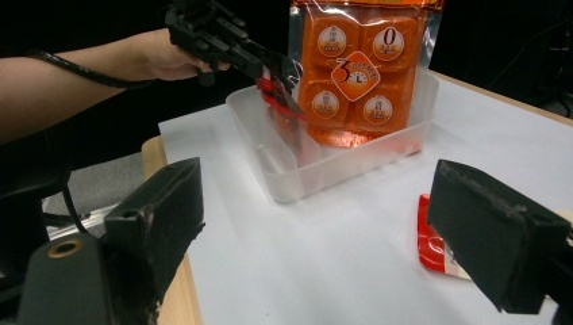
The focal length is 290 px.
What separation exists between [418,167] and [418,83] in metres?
0.10

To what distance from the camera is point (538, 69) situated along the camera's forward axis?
1.29 m

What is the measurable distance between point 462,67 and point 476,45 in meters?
0.11

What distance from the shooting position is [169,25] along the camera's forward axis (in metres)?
0.34

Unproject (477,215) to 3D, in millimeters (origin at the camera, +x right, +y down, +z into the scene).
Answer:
(46, 13, 71)

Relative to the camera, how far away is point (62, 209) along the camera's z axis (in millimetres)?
1373

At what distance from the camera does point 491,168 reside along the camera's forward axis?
341mm

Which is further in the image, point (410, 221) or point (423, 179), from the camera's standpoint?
point (423, 179)

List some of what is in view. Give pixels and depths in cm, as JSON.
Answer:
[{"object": "bag", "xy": [354, 75], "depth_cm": 37.2}, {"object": "packet", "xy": [277, 95], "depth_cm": 31.0}, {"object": "pouch", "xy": [433, 244], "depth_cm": 25.6}, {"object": "tub", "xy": [325, 168], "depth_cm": 32.2}]

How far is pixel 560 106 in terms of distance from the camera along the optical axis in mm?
1497

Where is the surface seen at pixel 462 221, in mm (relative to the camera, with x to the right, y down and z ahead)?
(46, 16, 76)

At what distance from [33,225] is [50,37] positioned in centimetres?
80.8

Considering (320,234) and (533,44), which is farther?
(533,44)

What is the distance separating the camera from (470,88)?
522 mm

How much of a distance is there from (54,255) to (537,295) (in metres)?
0.10

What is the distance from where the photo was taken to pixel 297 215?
32.3 centimetres

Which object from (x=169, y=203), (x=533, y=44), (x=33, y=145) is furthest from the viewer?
(x=533, y=44)

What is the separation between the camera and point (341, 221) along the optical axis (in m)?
0.31
